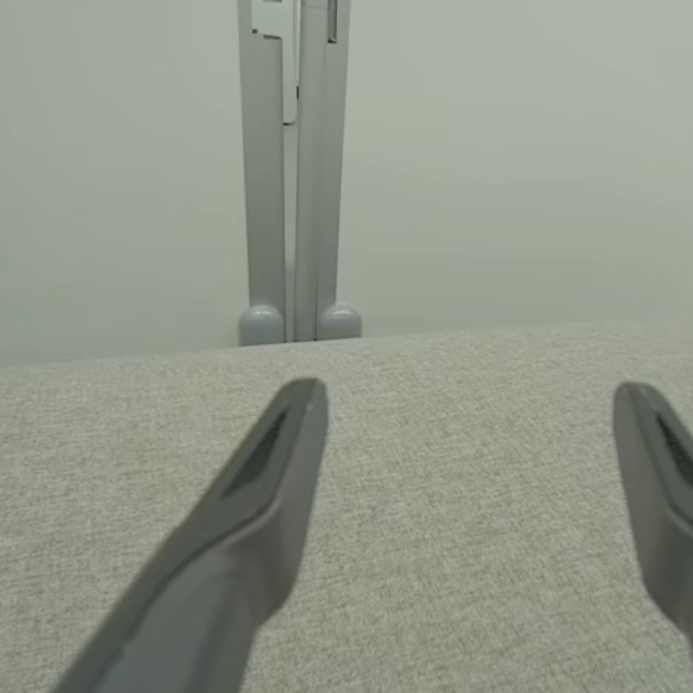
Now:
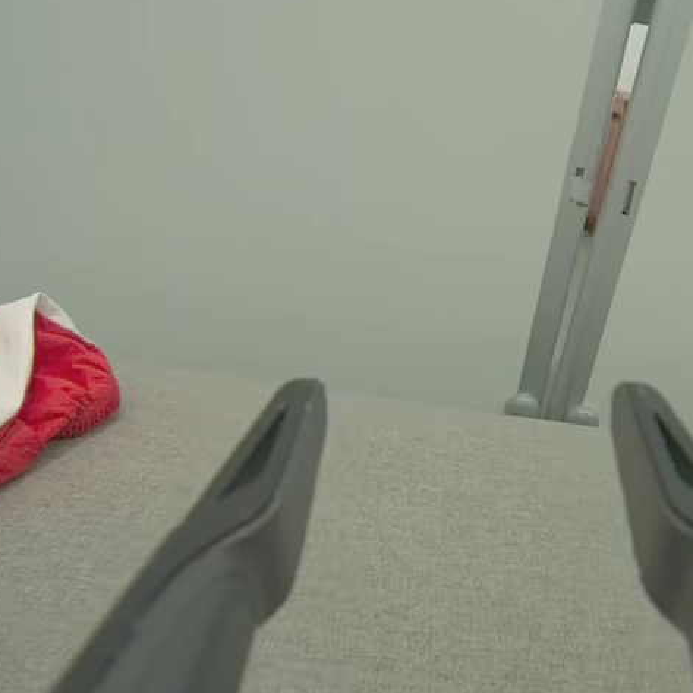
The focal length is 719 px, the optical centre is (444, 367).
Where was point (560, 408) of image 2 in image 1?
[309, 313]
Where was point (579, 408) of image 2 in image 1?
[333, 309]
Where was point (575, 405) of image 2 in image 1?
[326, 306]
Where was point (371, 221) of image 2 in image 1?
out of view
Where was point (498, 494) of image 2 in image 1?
[150, 512]
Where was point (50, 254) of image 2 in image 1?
out of view
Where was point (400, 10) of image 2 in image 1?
out of view
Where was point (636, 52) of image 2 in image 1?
out of view
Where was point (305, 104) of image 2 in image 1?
out of view
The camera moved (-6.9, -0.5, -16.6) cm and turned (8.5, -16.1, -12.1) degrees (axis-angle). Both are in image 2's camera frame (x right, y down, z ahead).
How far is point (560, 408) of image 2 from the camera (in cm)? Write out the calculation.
In image 1: (309, 313)
Lens distortion: small
Corrected for the turn = (309, 313) rotated by (-8.5, 16.1, 12.1) degrees = (515, 414)
Shift in x = 515 − 560 = -45 px
Pixels from centre = 515 − 444 = 71 px
Depth = (focal length × move right − pixels from centre × move ahead) ÷ shift = (719 × (-6.9) − 71 × (-16.6)) ÷ (-45) = (-4961.1 − (-1178.6)) ÷ (-45) = -3782.5 ÷ (-45) = 84.1 cm
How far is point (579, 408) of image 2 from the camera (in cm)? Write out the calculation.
In image 1: (333, 309)
Lens distortion: small
Corrected for the turn = (333, 309) rotated by (-8.5, 16.1, 12.1) degrees = (539, 415)
Shift in x = 539 − 579 = -40 px
Pixels from centre = 539 − 444 = 95 px
Depth = (focal length × move right − pixels from centre × move ahead) ÷ shift = (719 × (-6.9) − 95 × (-16.6)) ÷ (-40) = (-4961.1 − (-1577)) ÷ (-40) = -3384.1 ÷ (-40) = 84.6 cm
